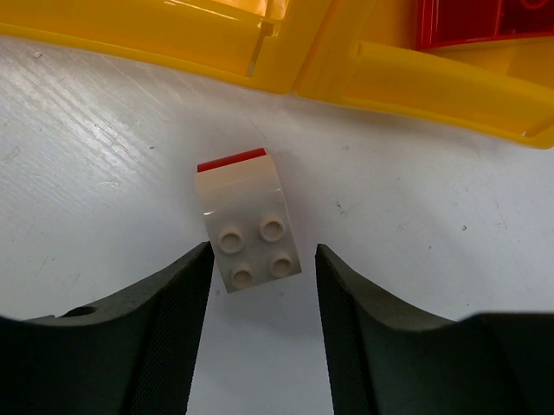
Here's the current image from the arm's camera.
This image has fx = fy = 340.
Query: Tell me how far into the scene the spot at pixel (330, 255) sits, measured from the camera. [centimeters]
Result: 13.0cm
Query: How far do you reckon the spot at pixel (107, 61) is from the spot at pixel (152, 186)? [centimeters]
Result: 5.5cm
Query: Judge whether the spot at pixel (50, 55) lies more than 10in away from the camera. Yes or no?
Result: no
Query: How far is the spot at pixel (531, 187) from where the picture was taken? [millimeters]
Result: 191mm
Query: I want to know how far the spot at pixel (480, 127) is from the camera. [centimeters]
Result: 14.0cm
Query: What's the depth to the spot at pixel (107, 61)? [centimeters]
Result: 13.8cm
